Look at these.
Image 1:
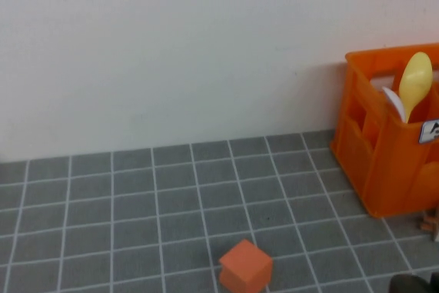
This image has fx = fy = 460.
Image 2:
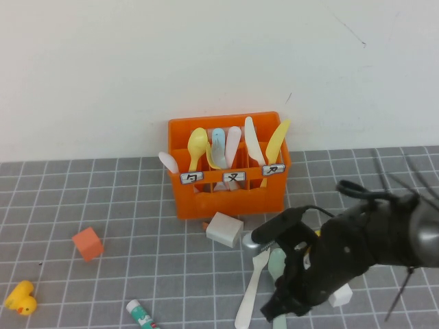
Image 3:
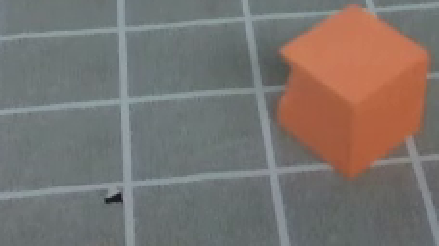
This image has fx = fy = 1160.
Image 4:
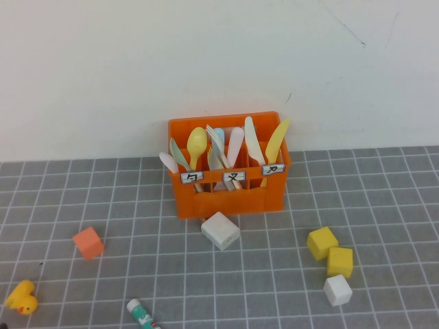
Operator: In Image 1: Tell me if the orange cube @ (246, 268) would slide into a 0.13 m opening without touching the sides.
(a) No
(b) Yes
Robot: b
